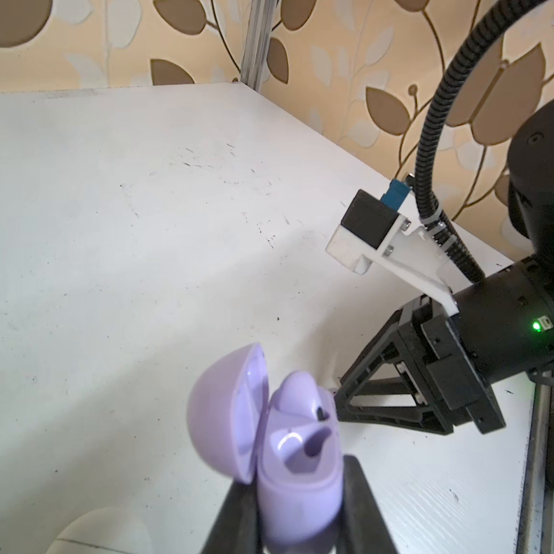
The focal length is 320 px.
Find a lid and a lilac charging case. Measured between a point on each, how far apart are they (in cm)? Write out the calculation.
Lid: at (228, 399), depth: about 7.9 cm
Lilac charging case: at (273, 441), depth: about 8.0 cm
Difference in the image plane: about 1.5 cm
Depth difference = 8.0 - 7.9 = 0.1 cm
Straight-line distance = sqrt(difference in the image plane^2 + depth difference^2) = sqrt(1.5^2 + 0.1^2) = 1.5 cm
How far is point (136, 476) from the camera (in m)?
0.196
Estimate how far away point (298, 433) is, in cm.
8.4
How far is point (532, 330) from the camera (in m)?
0.176
